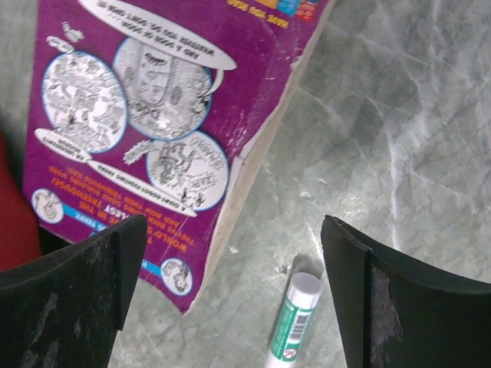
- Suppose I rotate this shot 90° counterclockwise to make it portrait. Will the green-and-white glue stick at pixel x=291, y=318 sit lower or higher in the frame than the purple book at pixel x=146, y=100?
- Higher
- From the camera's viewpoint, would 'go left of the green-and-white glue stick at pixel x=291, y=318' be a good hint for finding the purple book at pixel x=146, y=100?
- Yes
